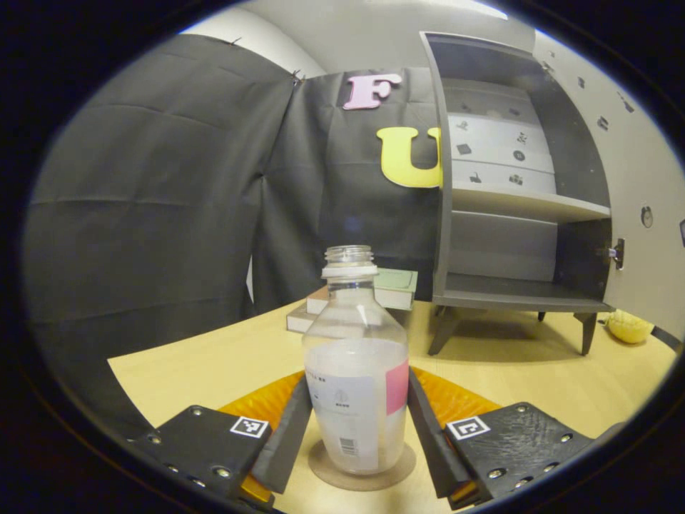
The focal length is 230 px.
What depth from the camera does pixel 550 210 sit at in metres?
0.33

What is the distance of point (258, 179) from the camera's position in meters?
0.94

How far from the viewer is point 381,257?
83.2 cm

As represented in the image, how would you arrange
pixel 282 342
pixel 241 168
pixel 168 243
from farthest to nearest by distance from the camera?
pixel 241 168 > pixel 168 243 > pixel 282 342

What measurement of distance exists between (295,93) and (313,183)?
76.4 centimetres

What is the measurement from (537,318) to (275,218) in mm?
1119

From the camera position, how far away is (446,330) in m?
0.38

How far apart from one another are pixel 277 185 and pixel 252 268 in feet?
1.48

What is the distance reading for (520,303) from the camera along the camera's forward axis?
300 mm

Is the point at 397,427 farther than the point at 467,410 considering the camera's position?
Yes

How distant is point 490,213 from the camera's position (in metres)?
0.51

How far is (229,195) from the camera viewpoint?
2.676 feet

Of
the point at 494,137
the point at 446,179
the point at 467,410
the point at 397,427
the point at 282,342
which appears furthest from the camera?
the point at 494,137

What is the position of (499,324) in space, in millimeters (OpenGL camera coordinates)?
(426, -210, -490)

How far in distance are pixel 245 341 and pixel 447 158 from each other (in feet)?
1.78

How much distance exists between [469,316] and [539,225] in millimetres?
379

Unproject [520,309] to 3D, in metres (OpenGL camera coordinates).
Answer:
(0.309, -0.105, -0.300)

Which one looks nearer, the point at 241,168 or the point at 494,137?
the point at 494,137

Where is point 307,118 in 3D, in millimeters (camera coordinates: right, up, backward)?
(-197, 799, -960)

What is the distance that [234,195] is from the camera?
0.84 m

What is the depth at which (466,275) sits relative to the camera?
0.57m

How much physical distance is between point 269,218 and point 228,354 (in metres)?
0.78

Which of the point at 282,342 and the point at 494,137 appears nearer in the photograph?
the point at 282,342
